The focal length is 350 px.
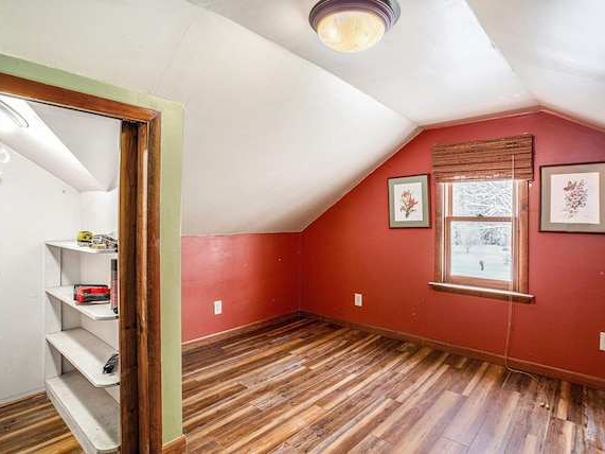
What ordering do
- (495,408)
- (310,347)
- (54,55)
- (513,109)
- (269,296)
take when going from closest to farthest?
(54,55) < (495,408) < (513,109) < (310,347) < (269,296)

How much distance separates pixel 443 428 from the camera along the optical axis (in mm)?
2081

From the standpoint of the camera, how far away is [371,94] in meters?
2.41

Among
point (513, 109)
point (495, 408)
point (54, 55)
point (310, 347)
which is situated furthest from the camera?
point (310, 347)

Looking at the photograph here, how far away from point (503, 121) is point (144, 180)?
279 cm

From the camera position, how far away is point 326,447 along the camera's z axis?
1.90 meters

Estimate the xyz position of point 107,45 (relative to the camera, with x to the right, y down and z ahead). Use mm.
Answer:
(-802, -747, 1430)

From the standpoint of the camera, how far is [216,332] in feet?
11.5

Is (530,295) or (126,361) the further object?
(530,295)

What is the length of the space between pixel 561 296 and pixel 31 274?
3.92m

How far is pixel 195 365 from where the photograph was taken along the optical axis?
293cm

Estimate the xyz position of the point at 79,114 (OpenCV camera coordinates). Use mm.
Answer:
(-1014, -514, 1583)

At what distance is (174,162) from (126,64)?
0.48 m

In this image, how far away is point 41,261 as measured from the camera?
2.49m

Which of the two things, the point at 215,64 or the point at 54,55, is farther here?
the point at 215,64

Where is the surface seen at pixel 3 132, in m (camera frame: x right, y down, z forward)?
(-1.85, -0.59, 2.15)

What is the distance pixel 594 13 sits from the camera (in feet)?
3.25

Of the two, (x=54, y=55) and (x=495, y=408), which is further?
(x=495, y=408)

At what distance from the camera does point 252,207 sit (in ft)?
10.7

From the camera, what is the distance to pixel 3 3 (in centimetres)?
116

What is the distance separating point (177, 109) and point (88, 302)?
1.28 metres

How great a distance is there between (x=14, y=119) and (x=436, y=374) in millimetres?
3299

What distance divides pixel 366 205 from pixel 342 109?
1480 millimetres
